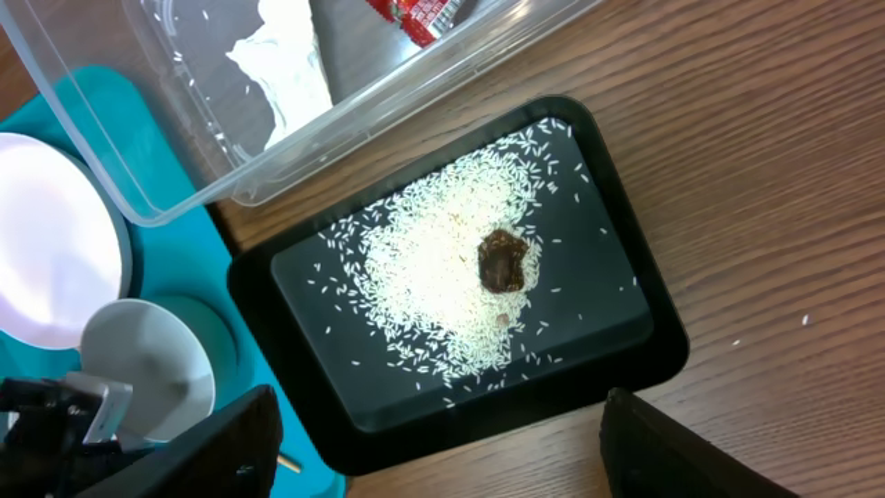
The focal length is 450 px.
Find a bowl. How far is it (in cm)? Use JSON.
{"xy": [144, 367], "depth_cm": 38.3}
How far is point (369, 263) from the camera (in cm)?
34.0
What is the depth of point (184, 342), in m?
0.39
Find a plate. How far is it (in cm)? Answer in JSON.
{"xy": [43, 248], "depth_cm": 40.0}
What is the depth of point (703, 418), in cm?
31.5
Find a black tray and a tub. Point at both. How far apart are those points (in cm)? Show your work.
Black tray: at (624, 346), depth ≈ 31.4 cm
Tub: at (206, 166), depth ≈ 34.3 cm
Difference across the image ≈ 33.6 cm
Depth difference = 34.3 − 31.4 = 2.9 cm
Total distance = √(difference across the image² + depth difference²) = √(33.6² + 2.9²) = 33.7 cm
